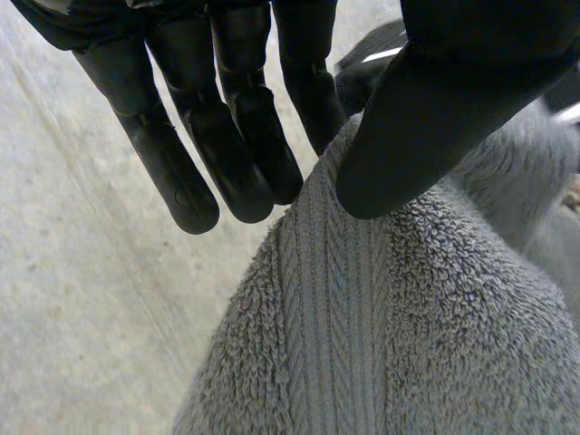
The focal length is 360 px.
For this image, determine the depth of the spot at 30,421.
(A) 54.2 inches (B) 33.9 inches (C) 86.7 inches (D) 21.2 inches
D
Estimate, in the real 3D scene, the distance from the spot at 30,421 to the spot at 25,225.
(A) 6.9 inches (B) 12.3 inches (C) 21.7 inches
B
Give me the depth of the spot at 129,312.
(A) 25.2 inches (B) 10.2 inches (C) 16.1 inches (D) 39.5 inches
A
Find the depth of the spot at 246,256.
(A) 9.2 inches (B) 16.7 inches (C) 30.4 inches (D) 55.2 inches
C
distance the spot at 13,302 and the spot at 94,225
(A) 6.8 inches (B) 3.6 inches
A
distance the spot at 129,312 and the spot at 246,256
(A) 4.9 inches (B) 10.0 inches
B
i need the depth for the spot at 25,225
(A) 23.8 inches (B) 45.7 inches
A
